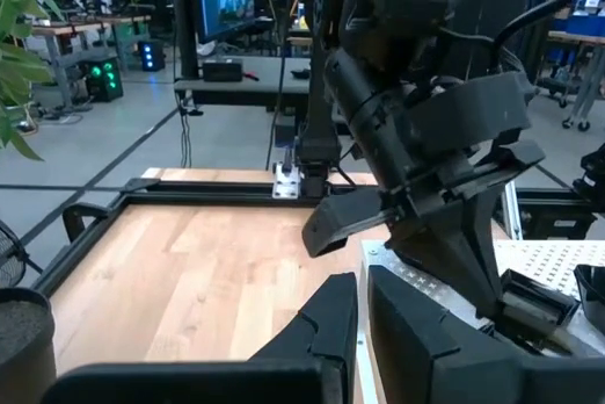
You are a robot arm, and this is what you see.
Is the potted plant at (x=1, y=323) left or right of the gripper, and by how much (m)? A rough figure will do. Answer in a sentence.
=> Taken left-right from the claw, the potted plant at (x=1, y=323) is located 0.32 m to the left.
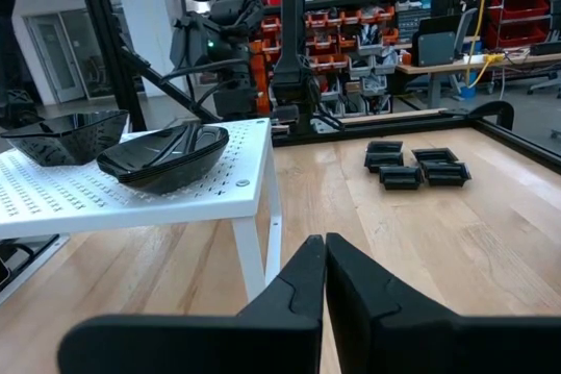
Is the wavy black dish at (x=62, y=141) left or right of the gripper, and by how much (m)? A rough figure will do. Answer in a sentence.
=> Taken left-right from the claw, the wavy black dish at (x=62, y=141) is located 0.22 m to the left.
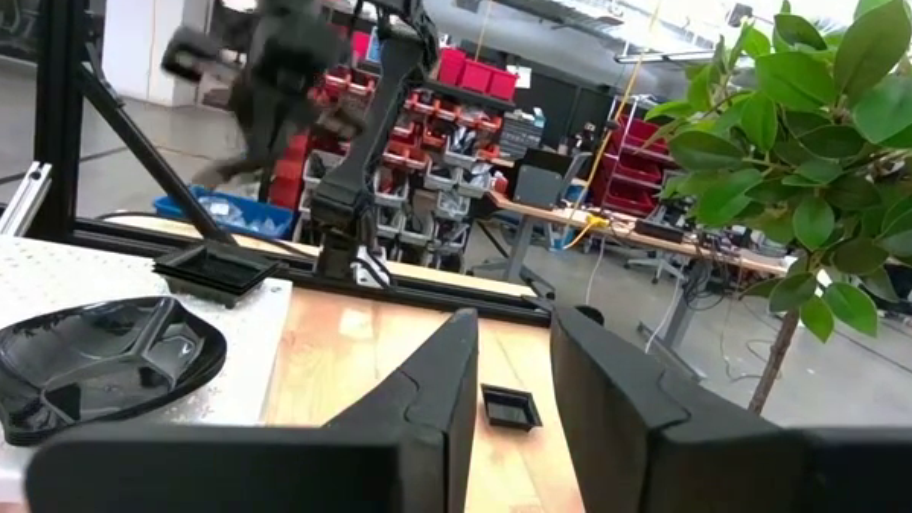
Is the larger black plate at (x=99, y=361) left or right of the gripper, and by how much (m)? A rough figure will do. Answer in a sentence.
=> Taken left-right from the claw, the larger black plate at (x=99, y=361) is located 0.17 m to the left.
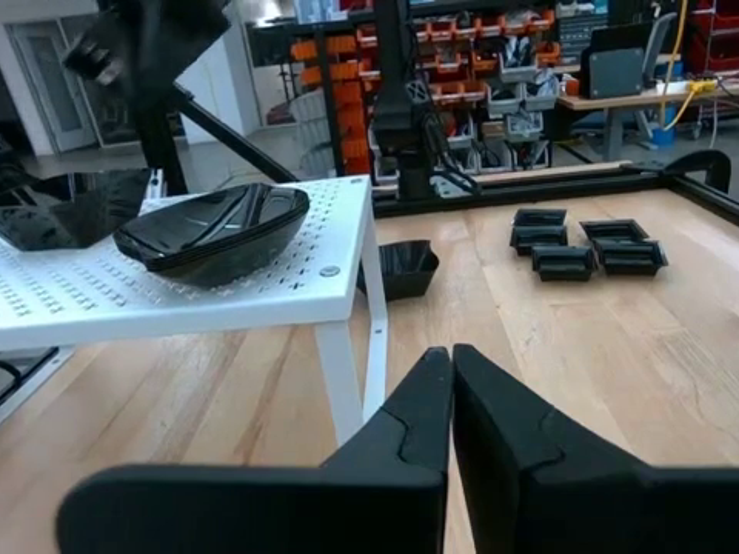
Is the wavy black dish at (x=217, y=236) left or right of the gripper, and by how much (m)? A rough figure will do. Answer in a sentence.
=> Taken left-right from the claw, the wavy black dish at (x=217, y=236) is located 0.09 m to the left.
